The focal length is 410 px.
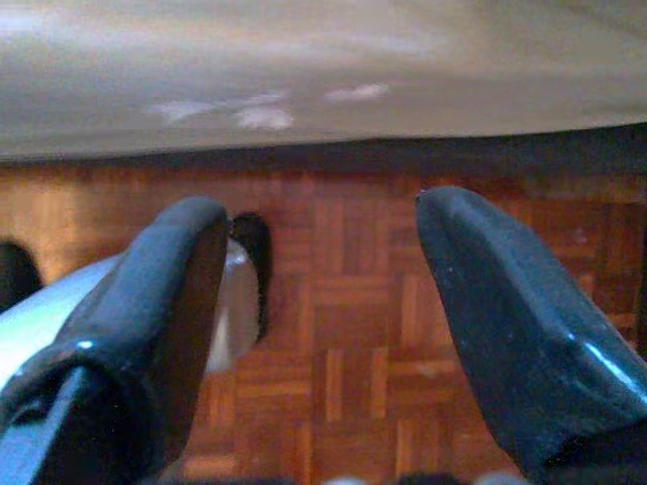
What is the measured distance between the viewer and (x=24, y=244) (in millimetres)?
632

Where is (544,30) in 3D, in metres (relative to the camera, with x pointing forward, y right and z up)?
(0.227, 0.123, 0.118)

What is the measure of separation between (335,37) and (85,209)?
1.832ft

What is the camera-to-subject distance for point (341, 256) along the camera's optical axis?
2.202 feet

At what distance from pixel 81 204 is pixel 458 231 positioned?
2.261ft

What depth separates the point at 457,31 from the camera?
0.229 meters

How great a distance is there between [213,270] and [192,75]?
0.206 m

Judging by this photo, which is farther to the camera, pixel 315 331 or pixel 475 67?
pixel 315 331

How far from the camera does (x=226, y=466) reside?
0.702 meters

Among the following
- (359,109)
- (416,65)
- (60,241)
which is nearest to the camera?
(416,65)

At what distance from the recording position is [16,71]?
0.754ft

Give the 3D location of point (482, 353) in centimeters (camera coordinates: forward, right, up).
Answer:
(7.1, 2.8, -2.0)

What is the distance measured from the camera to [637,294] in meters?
0.752

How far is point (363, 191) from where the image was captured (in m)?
0.659

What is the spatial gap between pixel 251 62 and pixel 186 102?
0.070 meters

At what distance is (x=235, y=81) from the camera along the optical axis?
0.259 meters

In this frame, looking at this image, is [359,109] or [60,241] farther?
[60,241]

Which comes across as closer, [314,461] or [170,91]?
[170,91]

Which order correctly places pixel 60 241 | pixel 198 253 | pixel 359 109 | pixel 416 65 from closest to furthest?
pixel 198 253 → pixel 416 65 → pixel 359 109 → pixel 60 241

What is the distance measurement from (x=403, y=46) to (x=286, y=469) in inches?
28.14

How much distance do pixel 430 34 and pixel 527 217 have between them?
56.7cm

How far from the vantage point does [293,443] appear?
0.708 m

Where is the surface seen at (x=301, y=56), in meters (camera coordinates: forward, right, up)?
(0.241, -0.014, 0.109)
